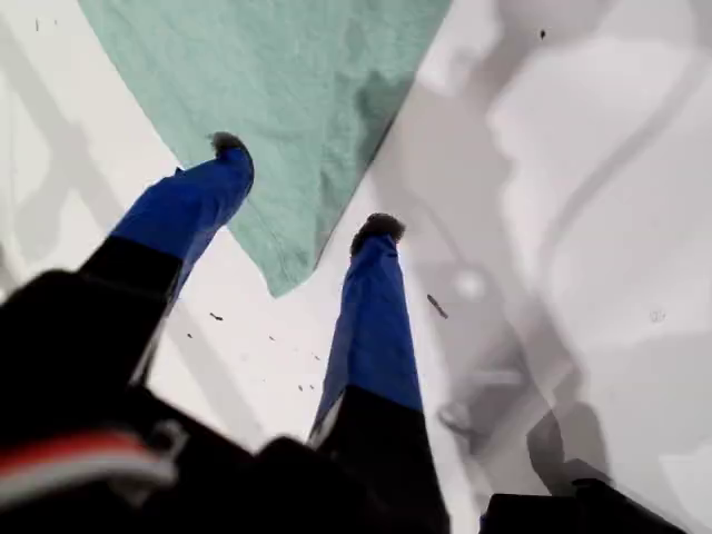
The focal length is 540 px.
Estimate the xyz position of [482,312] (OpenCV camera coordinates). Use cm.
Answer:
(7.2, 2.5, 30.5)

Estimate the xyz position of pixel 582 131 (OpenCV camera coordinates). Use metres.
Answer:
(0.101, -0.060, 0.243)

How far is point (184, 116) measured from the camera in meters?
0.345

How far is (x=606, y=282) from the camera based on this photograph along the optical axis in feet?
0.842

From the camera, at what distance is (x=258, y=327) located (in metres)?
0.371

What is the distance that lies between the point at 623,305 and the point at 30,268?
0.434 metres

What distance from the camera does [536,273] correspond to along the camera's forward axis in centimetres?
28.1

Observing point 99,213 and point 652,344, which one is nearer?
point 652,344

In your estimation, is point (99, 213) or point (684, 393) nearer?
point (684, 393)

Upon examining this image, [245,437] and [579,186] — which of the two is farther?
[245,437]

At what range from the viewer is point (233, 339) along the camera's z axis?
1.256 feet

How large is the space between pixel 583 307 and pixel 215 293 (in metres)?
0.236

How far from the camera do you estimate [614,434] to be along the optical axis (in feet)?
0.896

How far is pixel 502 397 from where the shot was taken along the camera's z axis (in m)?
0.312

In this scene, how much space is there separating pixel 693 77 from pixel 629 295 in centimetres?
9.5

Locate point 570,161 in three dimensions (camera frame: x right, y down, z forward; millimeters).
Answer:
(99, -48, 249)

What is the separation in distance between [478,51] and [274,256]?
0.171 metres

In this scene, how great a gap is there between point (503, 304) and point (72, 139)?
31.9 centimetres

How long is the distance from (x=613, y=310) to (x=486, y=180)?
87mm

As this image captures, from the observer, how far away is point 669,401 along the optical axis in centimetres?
25.5

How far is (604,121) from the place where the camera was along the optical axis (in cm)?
23.7
